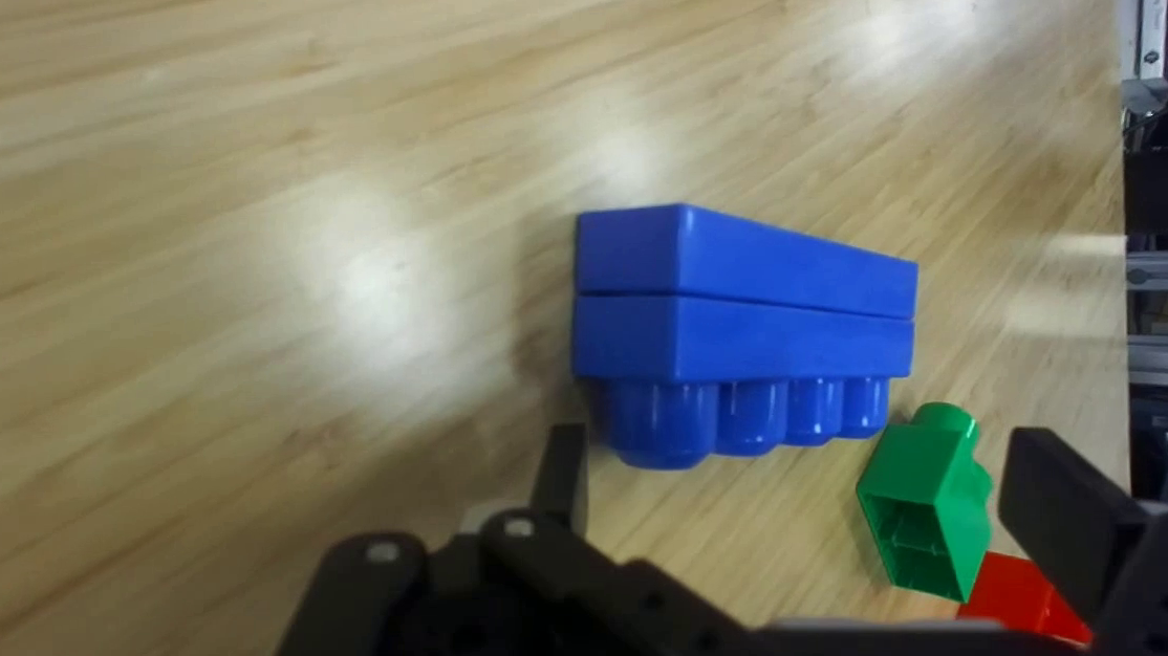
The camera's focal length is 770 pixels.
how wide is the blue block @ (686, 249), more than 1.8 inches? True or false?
False.
